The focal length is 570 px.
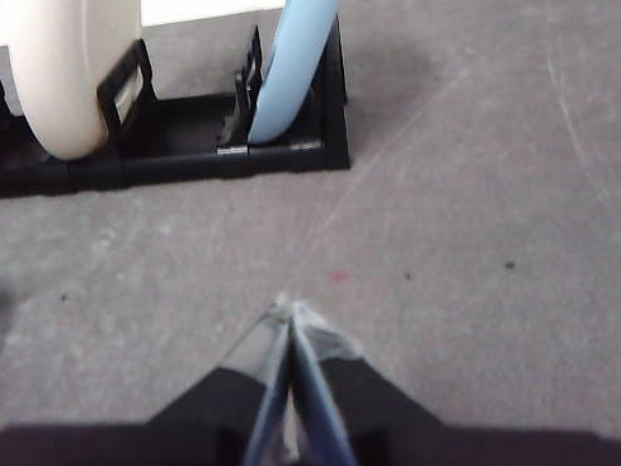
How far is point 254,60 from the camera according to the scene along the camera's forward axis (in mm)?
442

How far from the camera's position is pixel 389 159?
0.401 metres

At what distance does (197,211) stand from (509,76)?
28.3cm

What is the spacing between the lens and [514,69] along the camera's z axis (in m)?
0.485

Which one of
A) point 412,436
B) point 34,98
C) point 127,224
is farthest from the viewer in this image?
point 127,224

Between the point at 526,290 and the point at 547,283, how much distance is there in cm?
1.1

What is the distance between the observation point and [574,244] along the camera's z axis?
30.8 cm

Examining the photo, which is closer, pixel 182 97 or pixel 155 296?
pixel 155 296

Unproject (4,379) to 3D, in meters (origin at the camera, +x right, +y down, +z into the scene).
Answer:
(-0.153, 0.073, 0.287)

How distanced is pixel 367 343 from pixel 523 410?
7.2cm

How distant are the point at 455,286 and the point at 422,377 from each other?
6.0 centimetres

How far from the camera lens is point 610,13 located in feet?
1.814

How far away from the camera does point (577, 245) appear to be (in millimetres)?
307

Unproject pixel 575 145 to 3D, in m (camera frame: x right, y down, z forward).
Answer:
(0.174, -0.058, 0.382)

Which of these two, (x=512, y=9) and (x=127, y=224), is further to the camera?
(x=512, y=9)

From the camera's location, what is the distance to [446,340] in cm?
26.9

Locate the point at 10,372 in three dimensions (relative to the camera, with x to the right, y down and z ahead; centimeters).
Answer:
(-15.1, 7.0, 28.9)

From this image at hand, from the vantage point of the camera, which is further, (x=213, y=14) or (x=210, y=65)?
(x=213, y=14)

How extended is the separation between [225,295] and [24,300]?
4.81 inches

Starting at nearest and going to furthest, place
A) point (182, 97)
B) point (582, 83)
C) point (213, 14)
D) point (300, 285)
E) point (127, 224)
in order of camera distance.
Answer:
1. point (300, 285)
2. point (127, 224)
3. point (582, 83)
4. point (182, 97)
5. point (213, 14)

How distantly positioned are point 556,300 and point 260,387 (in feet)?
0.746

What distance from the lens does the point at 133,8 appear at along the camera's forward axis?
0.444 meters

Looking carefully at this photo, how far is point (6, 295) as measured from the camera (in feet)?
1.112
